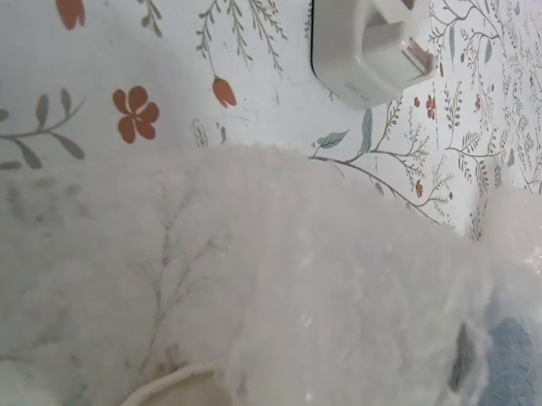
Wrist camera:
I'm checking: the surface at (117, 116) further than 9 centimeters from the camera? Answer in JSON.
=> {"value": true}
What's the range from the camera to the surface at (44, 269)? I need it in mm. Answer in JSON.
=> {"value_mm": 119}
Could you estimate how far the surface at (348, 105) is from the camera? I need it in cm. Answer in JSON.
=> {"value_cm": 21.9}
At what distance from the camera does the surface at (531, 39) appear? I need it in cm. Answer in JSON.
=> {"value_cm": 52.3}
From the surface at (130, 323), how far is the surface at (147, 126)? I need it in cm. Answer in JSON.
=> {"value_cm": 5.6}
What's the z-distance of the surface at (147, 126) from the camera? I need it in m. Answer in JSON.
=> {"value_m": 0.142}
